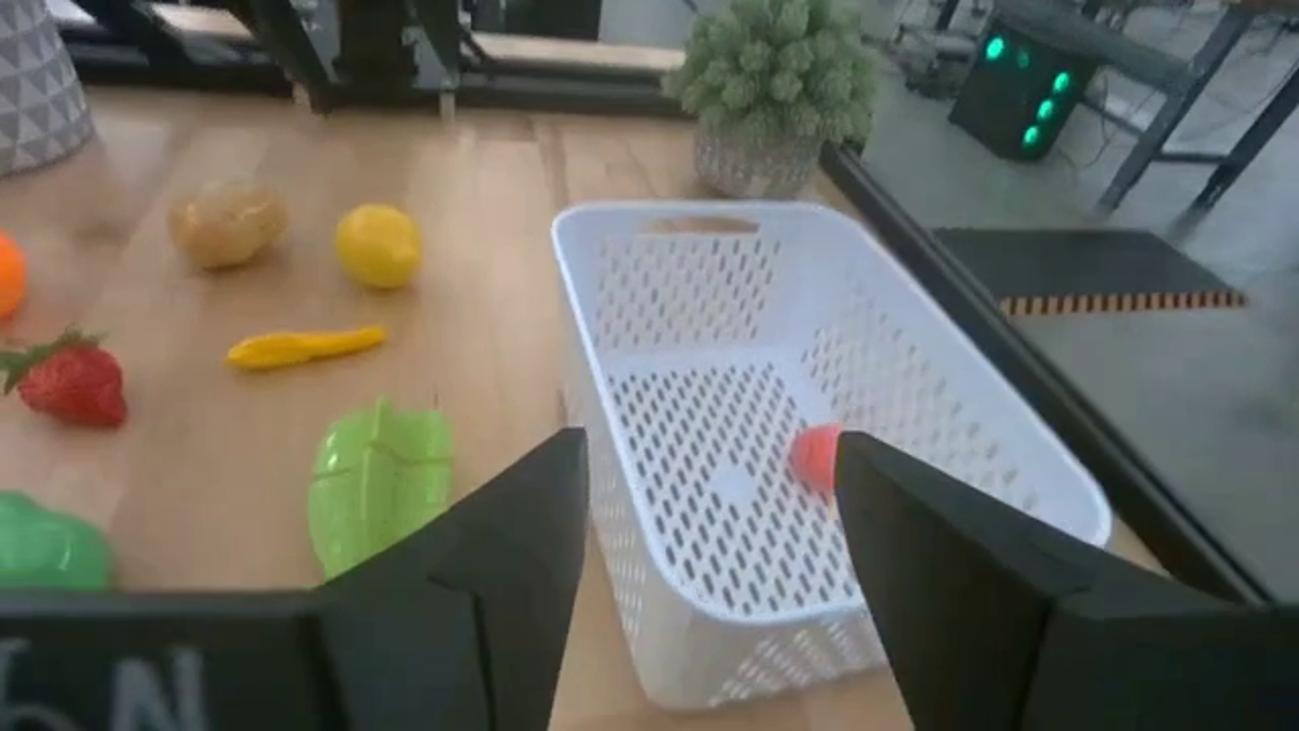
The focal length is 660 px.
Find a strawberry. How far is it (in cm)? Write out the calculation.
Position in the image: (74, 380)
Edge pixels: (62, 336), (62, 419)
Size in pixels = 419 - 336 = 83 px
Real size: about 3.3 cm
Distance from the camera = focal length * real size / size in pixels = 660 * 3.3 / 83 = 26.2 cm
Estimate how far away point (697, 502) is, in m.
0.286
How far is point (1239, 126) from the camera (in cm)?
299.2
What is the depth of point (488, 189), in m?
0.456
